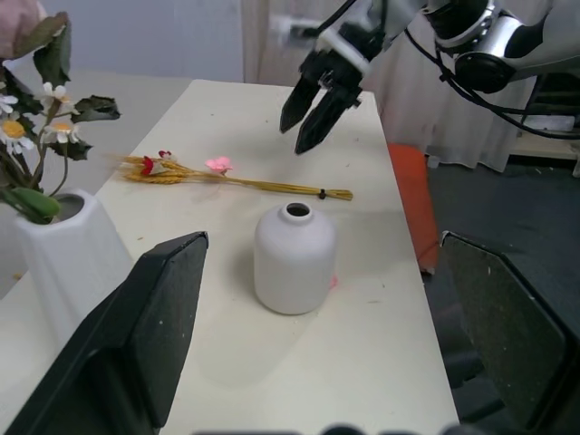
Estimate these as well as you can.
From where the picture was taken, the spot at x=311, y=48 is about 37.0 centimetres away.
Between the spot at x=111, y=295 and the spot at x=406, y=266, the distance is 33.1 centimetres.
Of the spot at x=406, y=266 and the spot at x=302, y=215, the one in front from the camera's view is the spot at x=302, y=215.
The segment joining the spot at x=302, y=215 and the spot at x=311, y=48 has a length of 19.3 centimetres.
